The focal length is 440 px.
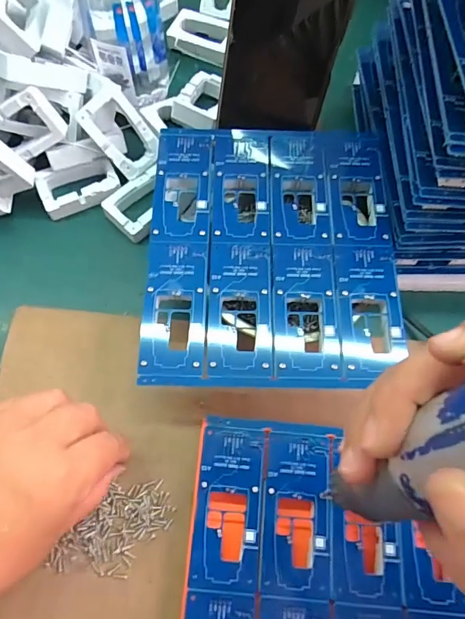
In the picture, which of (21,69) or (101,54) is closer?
(21,69)

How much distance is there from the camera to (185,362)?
261mm

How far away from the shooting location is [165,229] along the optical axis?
0.293 metres

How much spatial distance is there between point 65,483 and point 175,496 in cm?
9.0

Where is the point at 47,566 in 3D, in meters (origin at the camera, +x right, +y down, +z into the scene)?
(-0.111, 0.154, 0.262)

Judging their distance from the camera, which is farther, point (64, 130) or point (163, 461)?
point (64, 130)

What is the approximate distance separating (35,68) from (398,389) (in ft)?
1.060

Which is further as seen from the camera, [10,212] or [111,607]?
[10,212]

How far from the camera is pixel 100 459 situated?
0.231m

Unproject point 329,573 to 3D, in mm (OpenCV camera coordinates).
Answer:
(55, 151, 250)

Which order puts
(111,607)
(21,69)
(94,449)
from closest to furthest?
(94,449), (111,607), (21,69)

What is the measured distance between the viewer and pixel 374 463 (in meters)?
0.164

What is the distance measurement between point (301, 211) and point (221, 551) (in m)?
0.221

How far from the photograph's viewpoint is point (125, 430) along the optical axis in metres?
0.292

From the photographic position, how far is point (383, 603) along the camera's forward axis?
9.66 inches

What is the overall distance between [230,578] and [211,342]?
135 millimetres

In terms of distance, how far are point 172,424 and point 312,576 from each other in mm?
124

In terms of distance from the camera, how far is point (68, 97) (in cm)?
33.5

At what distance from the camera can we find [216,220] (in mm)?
296

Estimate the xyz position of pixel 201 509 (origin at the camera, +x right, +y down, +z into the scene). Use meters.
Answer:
(-0.018, 0.119, 0.261)

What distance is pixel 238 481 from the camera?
0.268m

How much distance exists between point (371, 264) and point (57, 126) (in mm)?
250

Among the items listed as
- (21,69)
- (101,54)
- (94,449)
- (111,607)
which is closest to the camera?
(94,449)
